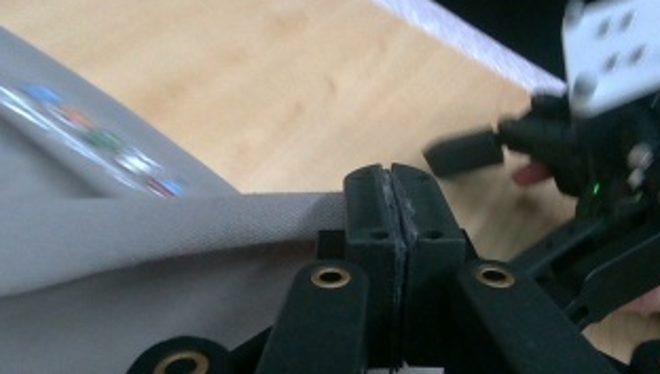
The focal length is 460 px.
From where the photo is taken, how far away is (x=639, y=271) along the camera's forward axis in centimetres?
16.0

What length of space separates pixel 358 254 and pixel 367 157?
0.635 ft

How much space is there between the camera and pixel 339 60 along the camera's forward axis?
32.2cm

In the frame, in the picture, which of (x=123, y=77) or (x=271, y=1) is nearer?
(x=123, y=77)

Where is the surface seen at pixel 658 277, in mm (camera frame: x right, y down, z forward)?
(120, 33, 163)

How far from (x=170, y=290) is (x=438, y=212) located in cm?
15.6

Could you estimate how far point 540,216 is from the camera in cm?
26.2

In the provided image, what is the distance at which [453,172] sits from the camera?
0.847ft

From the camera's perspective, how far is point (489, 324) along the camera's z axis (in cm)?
6.1

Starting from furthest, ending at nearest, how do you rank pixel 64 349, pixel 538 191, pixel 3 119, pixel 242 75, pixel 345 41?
pixel 345 41 → pixel 242 75 → pixel 538 191 → pixel 3 119 → pixel 64 349

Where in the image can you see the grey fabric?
[53,254]

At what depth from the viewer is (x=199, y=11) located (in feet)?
1.085

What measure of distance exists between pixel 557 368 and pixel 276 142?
0.227m

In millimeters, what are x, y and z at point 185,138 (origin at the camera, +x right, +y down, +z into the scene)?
(-81, -27, 259)

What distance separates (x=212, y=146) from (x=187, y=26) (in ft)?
0.366

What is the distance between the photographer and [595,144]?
0.189 m

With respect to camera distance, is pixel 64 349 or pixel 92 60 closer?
pixel 64 349

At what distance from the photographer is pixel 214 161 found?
0.253 m
